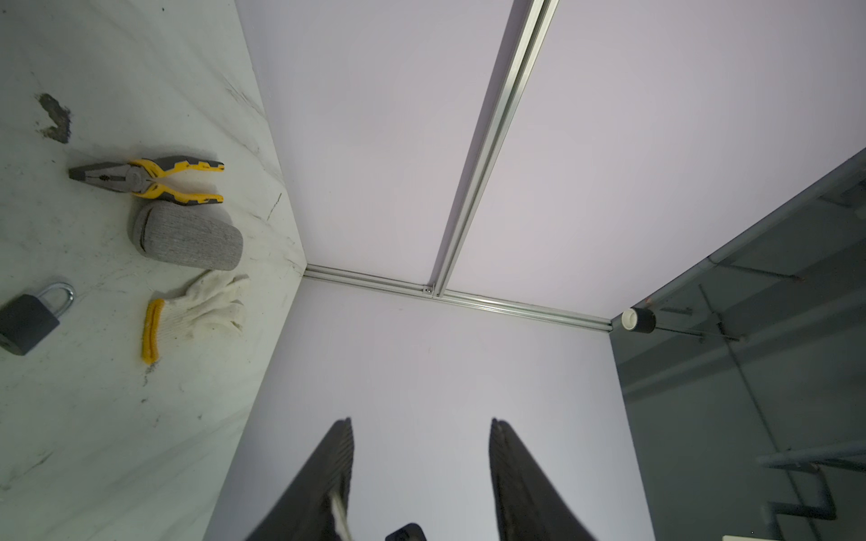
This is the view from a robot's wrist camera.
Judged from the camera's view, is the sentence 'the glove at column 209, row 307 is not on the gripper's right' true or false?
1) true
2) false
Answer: 1)
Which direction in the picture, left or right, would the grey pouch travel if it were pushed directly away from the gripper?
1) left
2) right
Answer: 1)
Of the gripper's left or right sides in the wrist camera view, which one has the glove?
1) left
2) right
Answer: 1)
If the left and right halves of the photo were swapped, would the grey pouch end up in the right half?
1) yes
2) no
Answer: 1)
